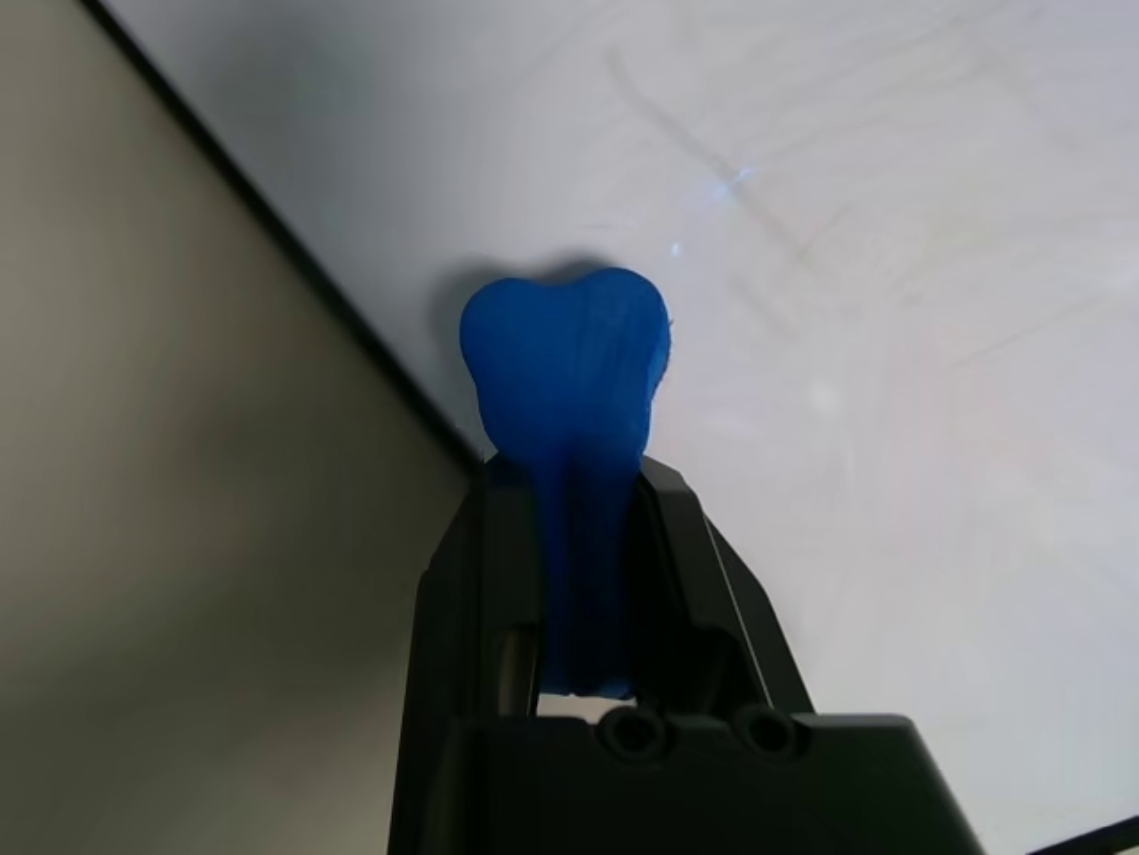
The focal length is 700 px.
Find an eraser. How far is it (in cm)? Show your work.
Pixel: (565, 383)
Opposite edges: (565, 280), (565, 693)
Span in the image = 693 - 280 = 413 px
True span: about 7.0 cm
Depth = focal length * true span / span in the image = 700 * 7.0 / 413 = 11.9 cm
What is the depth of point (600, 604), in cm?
11.4
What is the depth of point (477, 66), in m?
0.14
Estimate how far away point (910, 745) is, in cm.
6.4
